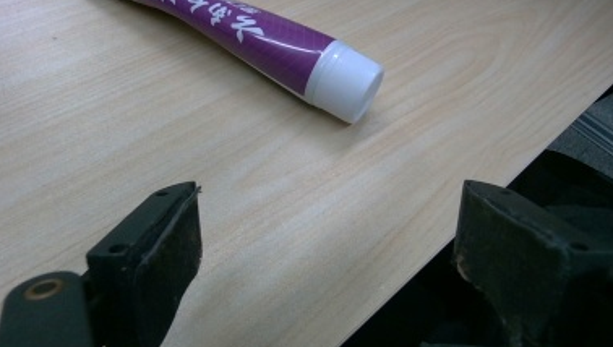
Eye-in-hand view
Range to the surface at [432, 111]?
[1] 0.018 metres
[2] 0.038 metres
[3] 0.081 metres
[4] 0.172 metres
[4]
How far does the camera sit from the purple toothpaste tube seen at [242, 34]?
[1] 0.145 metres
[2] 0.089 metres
[1]
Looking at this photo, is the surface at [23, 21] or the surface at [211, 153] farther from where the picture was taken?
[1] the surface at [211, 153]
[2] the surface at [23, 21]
[2]
